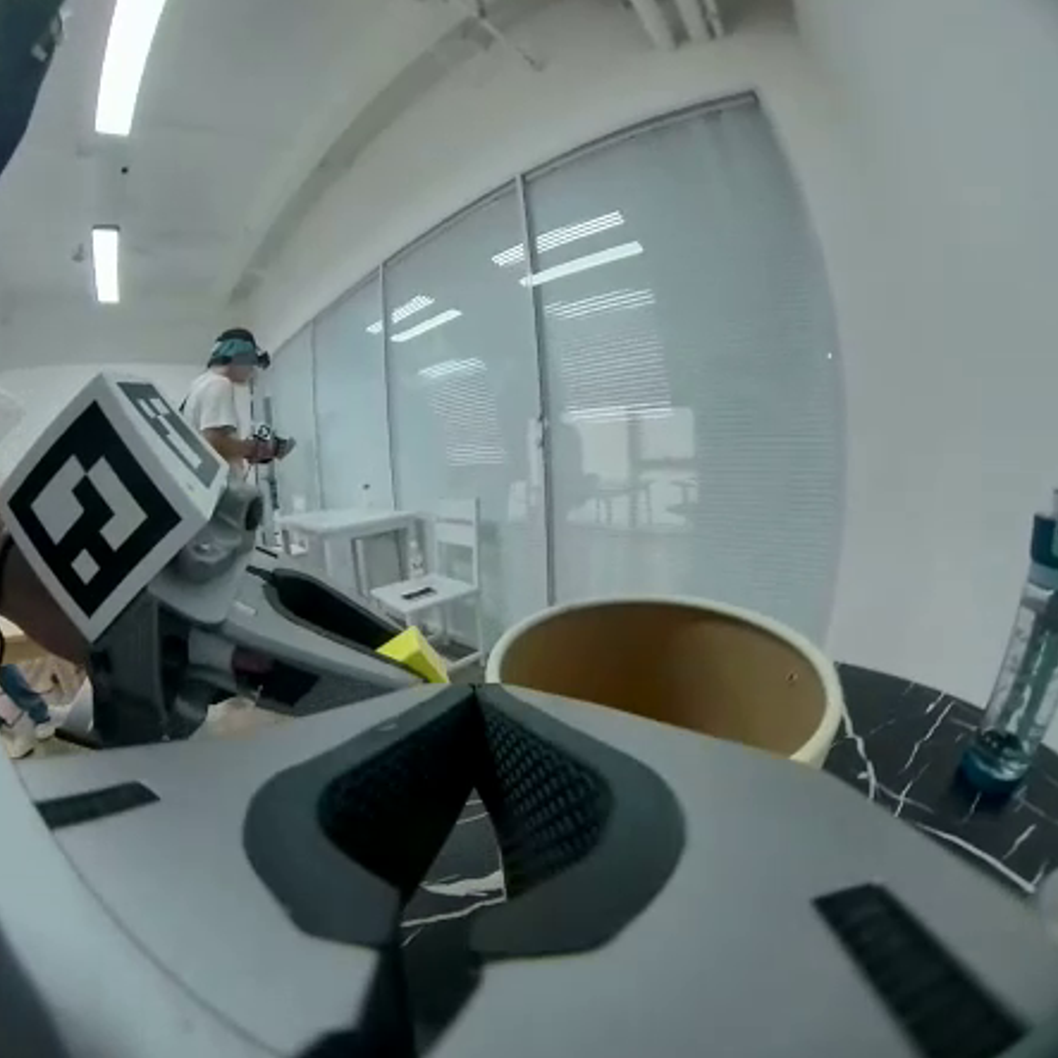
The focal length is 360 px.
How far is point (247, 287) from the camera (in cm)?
330.4
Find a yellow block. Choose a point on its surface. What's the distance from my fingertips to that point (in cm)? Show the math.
Where the fingertips would meet: pixel (460, 677), depth: about 10.7 cm
Yellow block: pixel (407, 648), depth: about 17.2 cm
Ahead = object depth - fingertip depth = 17.2 - 10.7 = 6.5 cm
Right of the fingertips: about -3.1 cm
Down from the fingertips: about 1.8 cm
Straight-line distance = sqrt(ahead^2 + right^2 + down^2) = sqrt(6.5^2 + (-3.1)^2 + 1.8^2) = 7.4 cm
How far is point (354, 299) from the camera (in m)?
2.254
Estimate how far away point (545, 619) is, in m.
0.237
